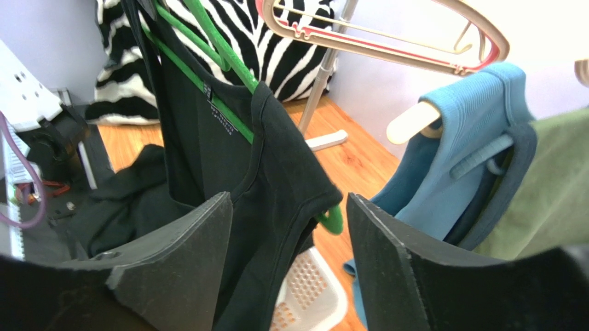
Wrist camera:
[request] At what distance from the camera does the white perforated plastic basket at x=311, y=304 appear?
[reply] about 47.3 cm
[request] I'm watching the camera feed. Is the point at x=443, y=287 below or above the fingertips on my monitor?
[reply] below
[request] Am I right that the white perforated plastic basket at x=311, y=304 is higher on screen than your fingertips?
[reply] no
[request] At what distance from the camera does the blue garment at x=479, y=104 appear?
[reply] about 24.0 cm
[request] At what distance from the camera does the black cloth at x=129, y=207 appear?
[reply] about 40.0 cm
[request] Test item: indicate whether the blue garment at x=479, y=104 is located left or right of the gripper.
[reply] right
